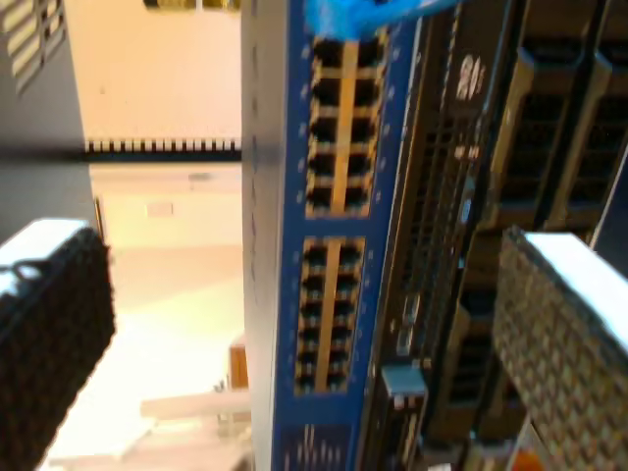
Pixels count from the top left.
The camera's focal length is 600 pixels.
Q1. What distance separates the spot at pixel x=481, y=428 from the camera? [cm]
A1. ~30.9 centimeters

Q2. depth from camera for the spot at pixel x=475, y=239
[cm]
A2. ~25.4 centimeters

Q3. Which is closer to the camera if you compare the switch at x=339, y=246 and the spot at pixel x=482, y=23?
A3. the spot at pixel x=482, y=23

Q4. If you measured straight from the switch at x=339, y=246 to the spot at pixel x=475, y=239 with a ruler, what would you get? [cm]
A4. ~5.8 centimeters

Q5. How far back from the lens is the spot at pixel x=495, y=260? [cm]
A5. ~26.2 centimeters

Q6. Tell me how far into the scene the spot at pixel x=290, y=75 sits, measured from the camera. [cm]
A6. ~21.5 centimeters

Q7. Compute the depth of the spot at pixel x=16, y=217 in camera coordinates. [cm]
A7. ~41.3 centimeters

